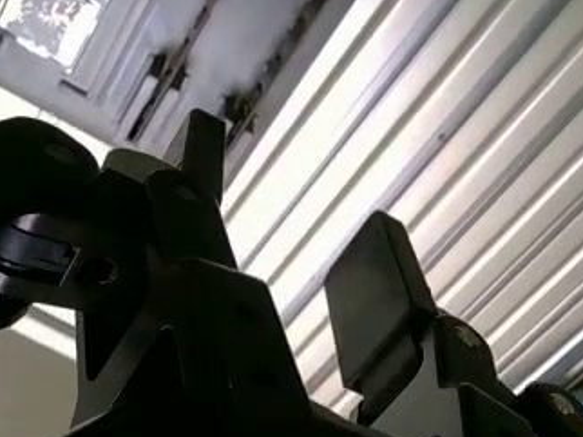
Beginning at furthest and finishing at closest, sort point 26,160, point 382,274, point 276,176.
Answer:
point 276,176 > point 382,274 > point 26,160

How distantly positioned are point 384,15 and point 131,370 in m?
0.246

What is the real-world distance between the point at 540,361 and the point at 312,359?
5.03 inches

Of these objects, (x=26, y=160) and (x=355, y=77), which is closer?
(x=26, y=160)

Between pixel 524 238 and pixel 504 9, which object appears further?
pixel 524 238

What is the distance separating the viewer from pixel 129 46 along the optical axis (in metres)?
0.303

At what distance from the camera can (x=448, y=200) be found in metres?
0.354

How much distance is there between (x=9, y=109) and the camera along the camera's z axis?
1.059ft

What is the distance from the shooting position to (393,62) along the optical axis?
1.048ft

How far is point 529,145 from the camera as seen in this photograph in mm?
341

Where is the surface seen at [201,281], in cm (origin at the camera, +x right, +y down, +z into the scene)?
(-1.2, 0.8, 9.3)

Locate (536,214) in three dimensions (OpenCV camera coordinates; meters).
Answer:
(0.121, -0.002, 0.359)

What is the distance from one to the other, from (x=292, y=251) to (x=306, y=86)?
0.289 feet

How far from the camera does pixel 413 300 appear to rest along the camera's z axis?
0.132m

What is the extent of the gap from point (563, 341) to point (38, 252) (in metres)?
0.360

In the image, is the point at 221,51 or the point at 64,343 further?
the point at 64,343

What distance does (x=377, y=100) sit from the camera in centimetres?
32.8

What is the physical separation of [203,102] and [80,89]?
5.4 cm

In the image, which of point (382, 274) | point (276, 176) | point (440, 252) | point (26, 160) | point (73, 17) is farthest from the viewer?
point (440, 252)

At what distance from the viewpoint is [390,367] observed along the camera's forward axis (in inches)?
5.01

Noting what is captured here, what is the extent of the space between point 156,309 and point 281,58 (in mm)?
228

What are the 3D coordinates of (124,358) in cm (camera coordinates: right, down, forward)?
(-2.4, 2.0, 10.0)

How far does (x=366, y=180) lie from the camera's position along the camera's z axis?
34.7 cm
